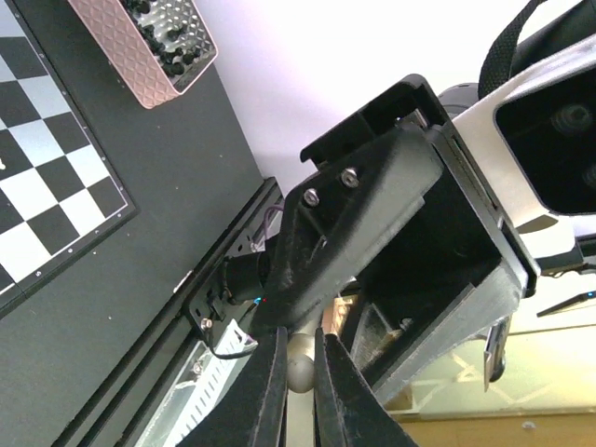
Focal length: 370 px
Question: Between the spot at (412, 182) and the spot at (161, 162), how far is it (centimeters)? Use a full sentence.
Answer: The spot at (412, 182) lies at a distance from the spot at (161, 162) of about 39.5 centimeters.

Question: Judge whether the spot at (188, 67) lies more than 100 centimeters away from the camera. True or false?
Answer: False.

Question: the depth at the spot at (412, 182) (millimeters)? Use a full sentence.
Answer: Along the camera's viewing axis, the spot at (412, 182) is 114 millimeters out.

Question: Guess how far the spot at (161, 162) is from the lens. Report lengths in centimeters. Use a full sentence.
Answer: The estimated depth of the spot at (161, 162) from the camera is 44.6 centimeters.

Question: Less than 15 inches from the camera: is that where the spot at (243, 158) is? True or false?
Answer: False.

